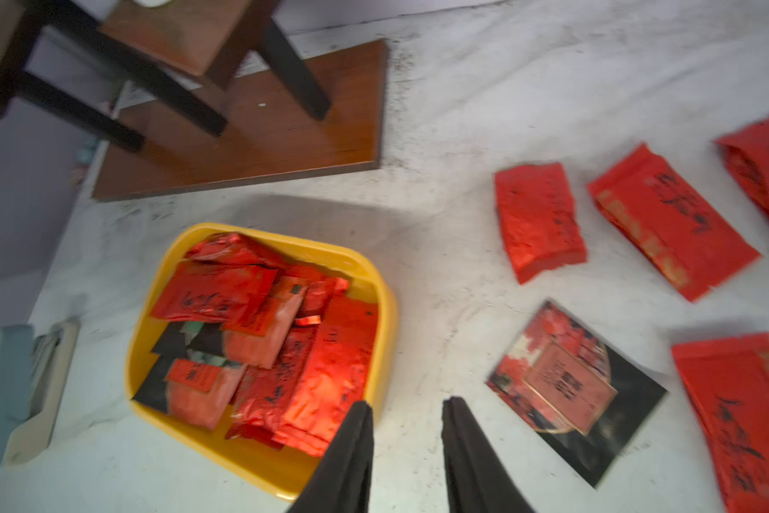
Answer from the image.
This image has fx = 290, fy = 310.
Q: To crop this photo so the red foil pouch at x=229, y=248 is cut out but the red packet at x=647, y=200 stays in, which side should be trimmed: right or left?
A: left
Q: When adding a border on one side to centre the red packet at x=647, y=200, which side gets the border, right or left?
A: right
